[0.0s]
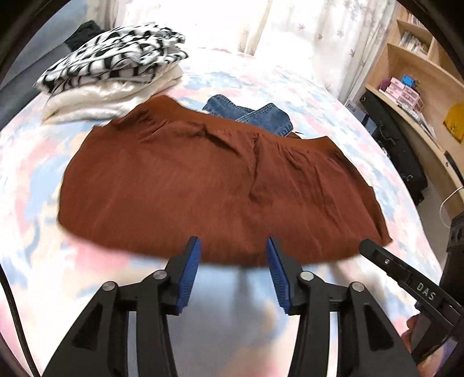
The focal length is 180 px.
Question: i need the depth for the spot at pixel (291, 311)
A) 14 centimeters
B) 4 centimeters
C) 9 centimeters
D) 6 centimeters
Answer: D

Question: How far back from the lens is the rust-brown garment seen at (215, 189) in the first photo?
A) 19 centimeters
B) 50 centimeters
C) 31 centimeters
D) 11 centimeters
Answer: A

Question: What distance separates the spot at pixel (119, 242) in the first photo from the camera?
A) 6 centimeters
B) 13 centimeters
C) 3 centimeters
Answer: B

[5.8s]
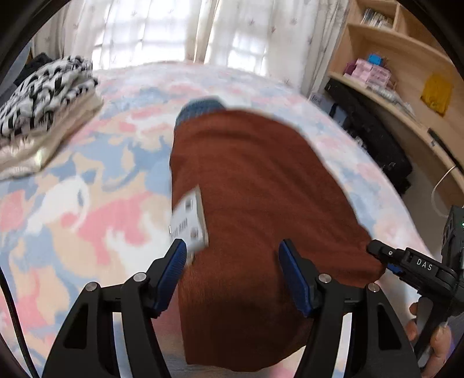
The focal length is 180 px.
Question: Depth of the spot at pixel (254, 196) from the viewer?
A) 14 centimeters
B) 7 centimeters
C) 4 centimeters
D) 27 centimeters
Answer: A

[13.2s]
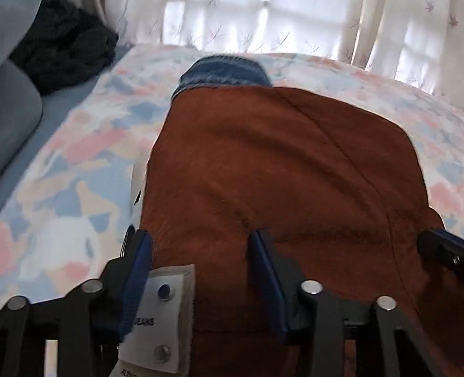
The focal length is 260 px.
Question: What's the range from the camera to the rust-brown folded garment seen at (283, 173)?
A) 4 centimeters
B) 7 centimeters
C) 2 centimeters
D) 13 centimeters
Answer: D

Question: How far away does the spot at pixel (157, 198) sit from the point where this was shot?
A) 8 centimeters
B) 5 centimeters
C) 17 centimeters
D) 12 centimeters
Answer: D

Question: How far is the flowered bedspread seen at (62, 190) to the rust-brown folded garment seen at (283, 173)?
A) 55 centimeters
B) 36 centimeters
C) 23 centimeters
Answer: B

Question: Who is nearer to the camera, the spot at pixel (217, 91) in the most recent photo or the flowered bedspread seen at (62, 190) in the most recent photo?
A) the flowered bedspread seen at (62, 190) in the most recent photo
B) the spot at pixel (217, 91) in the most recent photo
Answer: B

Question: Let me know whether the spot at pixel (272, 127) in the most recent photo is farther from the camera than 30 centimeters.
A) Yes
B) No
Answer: B

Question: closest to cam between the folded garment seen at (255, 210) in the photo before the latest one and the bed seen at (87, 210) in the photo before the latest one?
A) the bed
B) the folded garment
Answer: B

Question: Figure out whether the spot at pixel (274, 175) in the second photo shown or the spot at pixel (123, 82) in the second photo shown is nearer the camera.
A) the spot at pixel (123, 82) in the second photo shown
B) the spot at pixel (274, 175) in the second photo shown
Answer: B

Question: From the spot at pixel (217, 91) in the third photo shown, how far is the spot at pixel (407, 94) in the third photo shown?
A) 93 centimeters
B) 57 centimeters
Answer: A

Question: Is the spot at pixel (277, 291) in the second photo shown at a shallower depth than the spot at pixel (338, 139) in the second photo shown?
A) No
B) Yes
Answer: B

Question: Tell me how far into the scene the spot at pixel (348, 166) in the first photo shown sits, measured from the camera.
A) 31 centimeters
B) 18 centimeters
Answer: A

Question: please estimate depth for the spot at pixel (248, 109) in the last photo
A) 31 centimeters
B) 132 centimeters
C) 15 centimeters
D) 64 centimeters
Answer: C

